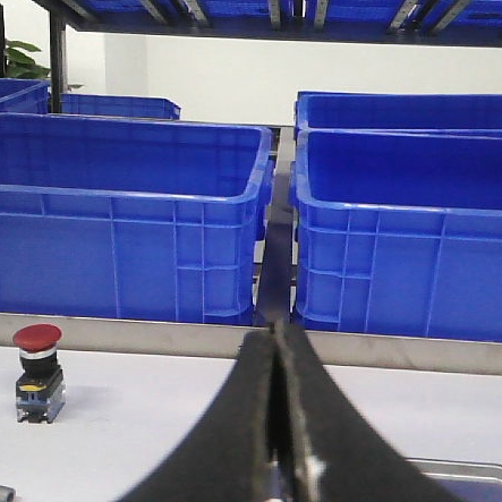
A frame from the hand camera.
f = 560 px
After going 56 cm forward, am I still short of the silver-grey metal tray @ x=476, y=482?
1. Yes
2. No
2.

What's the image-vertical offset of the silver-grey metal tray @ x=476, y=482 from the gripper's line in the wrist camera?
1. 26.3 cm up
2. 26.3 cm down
2.

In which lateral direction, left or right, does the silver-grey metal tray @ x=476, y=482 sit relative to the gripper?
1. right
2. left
1.

